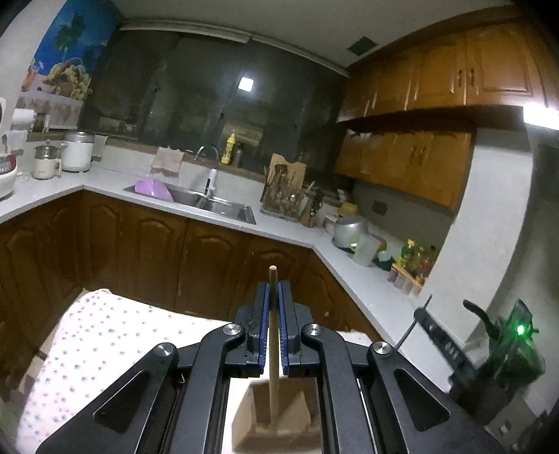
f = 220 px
[request] Would you say the dotted cloth at pixel x=102, y=336 is behind the point at x=354, y=90, depth-wise, from the camera's view?
[reply] no
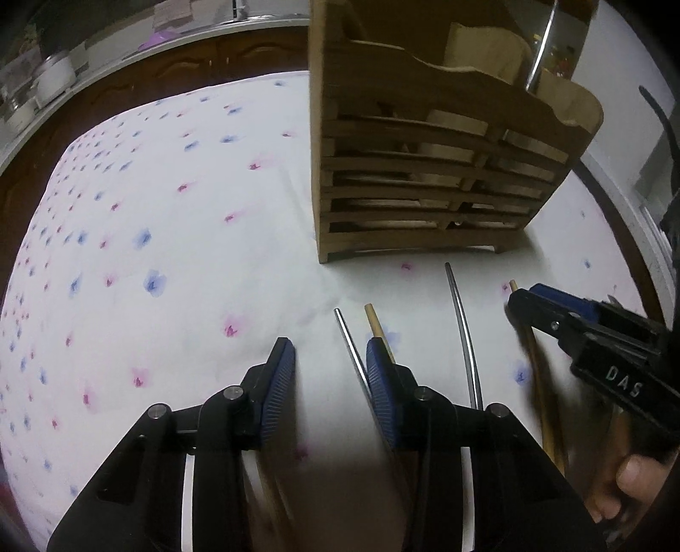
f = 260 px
[request] Would you say the wooden chopstick at pixel x=374, y=321 is behind the slatted wooden holder at pixel x=425, y=170, depth-wise, from the camera's view?
[reply] yes
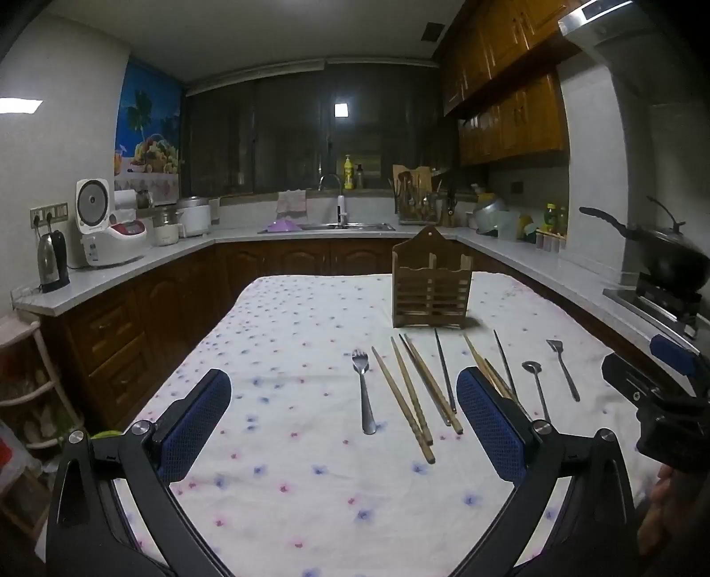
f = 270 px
[request] Would you say the cloth-covered table at pixel x=289, y=444 is behind the metal fork at pixel x=364, y=391, depth-wise, from the camera's view?
[reply] no
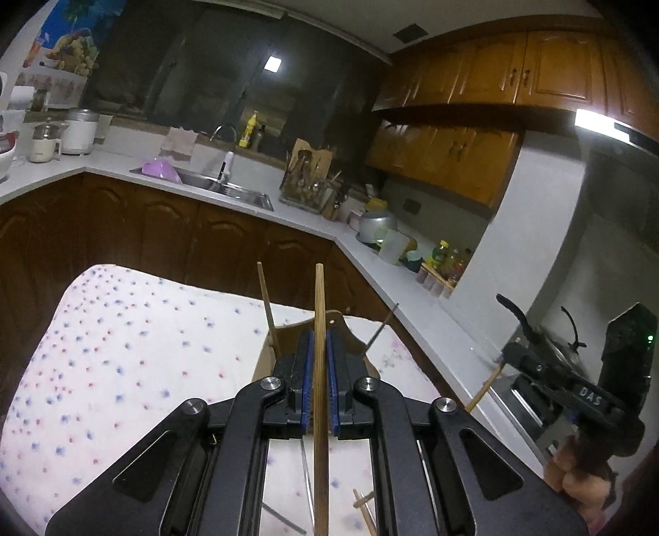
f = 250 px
[request] Would you say the point at x=473, y=396 is behind the point at x=332, y=74, depth-wise, from the camera's view?
[reply] no
